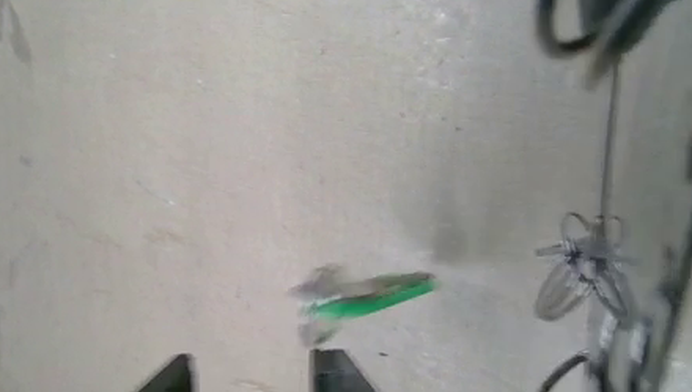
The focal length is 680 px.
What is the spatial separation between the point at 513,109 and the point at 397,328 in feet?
0.291

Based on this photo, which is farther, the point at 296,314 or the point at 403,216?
the point at 296,314

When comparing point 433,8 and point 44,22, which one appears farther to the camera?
point 44,22

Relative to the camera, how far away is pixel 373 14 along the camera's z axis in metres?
0.246

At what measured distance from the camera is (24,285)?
37.4 cm

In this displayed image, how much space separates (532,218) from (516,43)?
0.056 metres

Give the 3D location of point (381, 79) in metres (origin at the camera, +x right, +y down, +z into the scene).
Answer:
(0.012, -0.041, 0.247)

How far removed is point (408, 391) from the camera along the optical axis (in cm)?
25.1

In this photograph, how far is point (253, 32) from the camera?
27.4cm

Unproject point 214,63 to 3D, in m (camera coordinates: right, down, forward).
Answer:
(-0.056, -0.055, 0.286)

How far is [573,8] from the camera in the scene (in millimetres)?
212

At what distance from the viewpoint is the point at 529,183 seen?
22.3 centimetres

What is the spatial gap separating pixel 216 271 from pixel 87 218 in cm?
9.0

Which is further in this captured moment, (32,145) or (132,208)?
(32,145)

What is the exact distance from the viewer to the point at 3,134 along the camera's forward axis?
371mm

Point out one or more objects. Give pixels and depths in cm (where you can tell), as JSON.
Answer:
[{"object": "tiny green-tagged key", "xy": [371, 295], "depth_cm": 25.5}, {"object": "thin grey keyring", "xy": [642, 367]}]

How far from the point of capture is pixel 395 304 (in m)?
0.251
